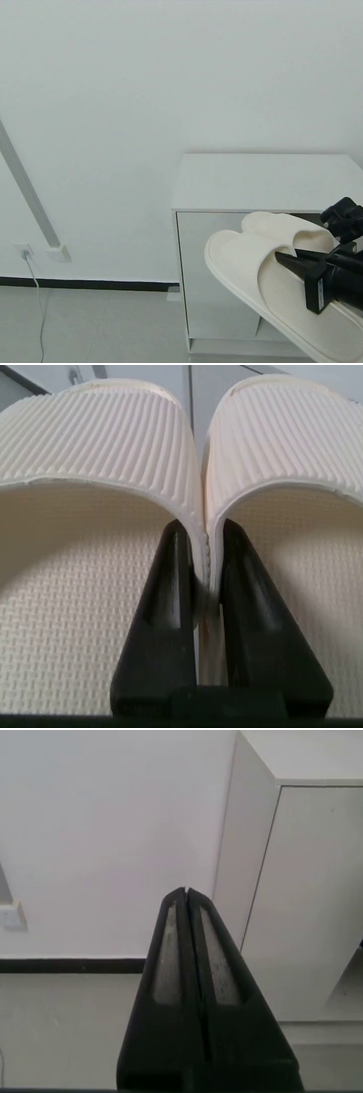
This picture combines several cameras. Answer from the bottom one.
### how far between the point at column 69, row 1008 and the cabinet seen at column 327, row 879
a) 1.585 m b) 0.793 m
b

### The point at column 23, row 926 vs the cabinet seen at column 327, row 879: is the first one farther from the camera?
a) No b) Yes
b

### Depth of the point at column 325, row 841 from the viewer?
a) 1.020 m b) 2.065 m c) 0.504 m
c

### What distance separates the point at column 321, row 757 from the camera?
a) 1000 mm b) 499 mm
b

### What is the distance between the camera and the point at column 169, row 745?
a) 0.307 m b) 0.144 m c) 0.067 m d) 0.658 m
d

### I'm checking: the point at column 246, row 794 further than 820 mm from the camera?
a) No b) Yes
a

